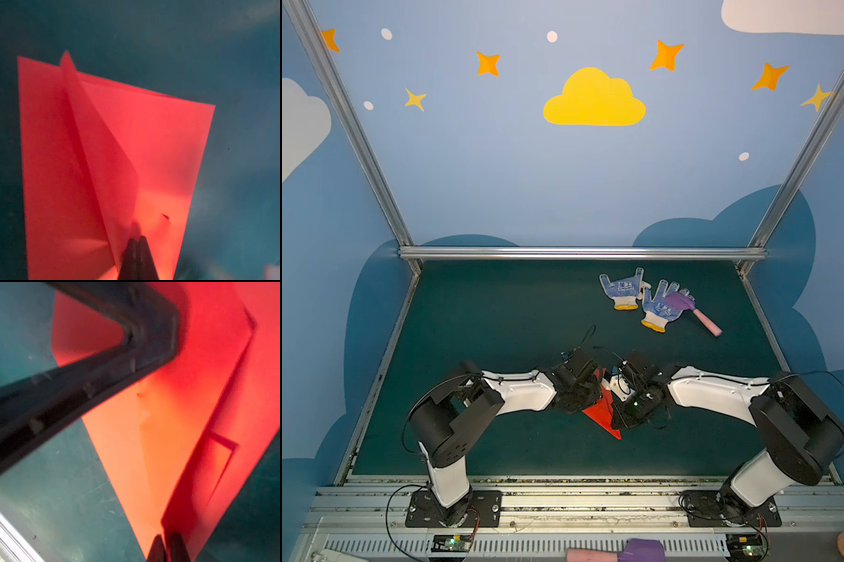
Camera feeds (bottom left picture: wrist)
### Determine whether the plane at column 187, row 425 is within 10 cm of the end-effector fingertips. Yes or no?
Yes

